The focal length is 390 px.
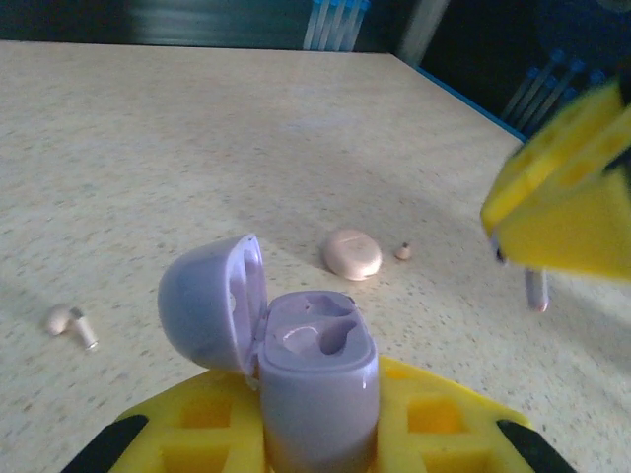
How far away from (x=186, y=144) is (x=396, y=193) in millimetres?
229

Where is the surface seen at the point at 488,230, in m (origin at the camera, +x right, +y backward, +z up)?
(0.065, -0.143, 0.002)

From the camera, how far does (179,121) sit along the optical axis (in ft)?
1.336

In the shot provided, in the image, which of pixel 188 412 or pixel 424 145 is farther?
pixel 424 145

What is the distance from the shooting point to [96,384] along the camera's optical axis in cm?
20.5

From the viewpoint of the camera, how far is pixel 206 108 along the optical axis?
0.443 metres

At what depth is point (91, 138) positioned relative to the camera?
1.139ft

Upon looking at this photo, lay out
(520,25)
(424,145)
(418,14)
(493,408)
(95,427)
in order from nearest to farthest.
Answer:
(493,408)
(95,427)
(424,145)
(520,25)
(418,14)

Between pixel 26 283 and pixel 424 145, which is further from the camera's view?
pixel 424 145

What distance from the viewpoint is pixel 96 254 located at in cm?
26.2

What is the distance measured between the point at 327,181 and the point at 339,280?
13.3 centimetres

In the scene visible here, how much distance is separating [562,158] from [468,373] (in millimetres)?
197

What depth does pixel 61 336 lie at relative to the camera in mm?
217

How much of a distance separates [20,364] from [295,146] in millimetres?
321

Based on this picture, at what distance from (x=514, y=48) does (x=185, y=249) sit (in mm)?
714

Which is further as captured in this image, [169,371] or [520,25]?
[520,25]

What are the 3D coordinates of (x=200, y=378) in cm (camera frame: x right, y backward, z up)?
(-2.2, -7.3, -2.7)

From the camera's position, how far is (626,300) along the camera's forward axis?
0.411 m

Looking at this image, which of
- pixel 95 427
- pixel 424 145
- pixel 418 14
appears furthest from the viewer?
pixel 418 14

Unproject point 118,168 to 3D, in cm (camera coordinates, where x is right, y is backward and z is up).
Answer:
(-17.0, -33.0, 5.9)

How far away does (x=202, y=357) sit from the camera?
6.0 centimetres

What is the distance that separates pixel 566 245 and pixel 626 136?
0.034m

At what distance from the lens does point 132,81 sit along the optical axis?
0.439m
